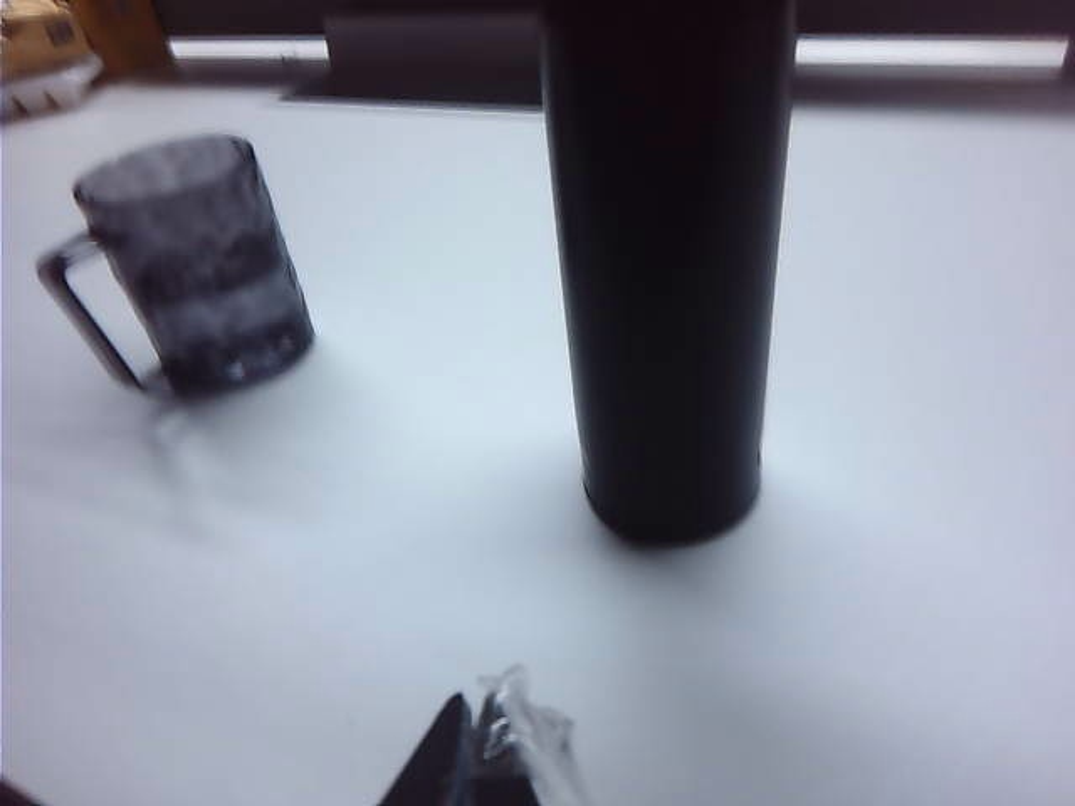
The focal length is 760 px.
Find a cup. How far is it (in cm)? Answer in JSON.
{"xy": [180, 219], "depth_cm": 31.5}
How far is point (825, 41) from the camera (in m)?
0.647
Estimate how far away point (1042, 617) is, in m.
0.230
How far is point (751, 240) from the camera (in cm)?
20.3
